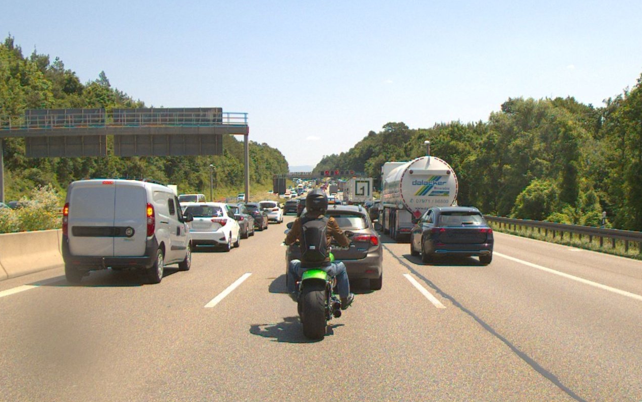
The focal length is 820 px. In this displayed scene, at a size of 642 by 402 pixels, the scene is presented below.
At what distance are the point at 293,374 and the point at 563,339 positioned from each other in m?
3.67

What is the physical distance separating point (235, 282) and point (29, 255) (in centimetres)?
482

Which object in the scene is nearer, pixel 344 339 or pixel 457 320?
pixel 344 339

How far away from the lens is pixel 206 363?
7958 millimetres

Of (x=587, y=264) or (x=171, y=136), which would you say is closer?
(x=587, y=264)

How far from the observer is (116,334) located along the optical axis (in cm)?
972

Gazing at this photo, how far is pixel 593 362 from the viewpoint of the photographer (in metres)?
8.06

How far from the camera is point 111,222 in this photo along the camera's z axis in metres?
15.2

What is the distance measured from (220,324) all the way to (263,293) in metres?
3.52

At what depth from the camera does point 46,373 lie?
7466 millimetres

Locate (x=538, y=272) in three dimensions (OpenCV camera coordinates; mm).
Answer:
(5040, 1587, 18851)

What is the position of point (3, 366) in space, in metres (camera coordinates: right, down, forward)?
(-2.95, 1.46, 7.77)

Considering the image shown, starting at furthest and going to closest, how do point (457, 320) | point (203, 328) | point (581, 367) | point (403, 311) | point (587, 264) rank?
point (587, 264) > point (403, 311) > point (457, 320) > point (203, 328) > point (581, 367)

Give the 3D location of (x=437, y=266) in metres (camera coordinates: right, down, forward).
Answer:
(2.94, 1.56, 20.56)

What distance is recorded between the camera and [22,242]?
17311 mm

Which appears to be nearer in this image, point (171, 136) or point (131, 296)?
point (131, 296)

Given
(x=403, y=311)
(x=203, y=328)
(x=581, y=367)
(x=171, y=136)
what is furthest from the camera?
(x=171, y=136)

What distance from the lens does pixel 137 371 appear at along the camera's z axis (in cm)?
753

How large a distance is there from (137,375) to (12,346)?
227 cm

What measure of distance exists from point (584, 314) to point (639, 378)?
4.42 m

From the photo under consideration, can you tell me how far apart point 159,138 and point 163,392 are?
68024mm

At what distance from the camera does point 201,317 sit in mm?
11126

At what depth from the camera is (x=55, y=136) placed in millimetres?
71882
